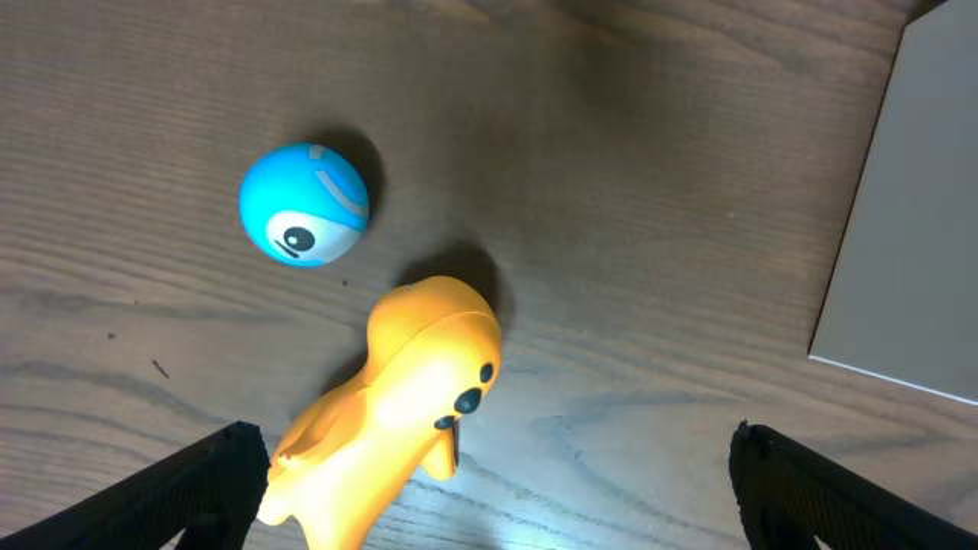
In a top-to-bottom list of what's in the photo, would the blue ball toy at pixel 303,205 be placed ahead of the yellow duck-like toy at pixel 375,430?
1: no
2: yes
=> 2
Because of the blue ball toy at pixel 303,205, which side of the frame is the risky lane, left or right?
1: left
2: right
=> 1
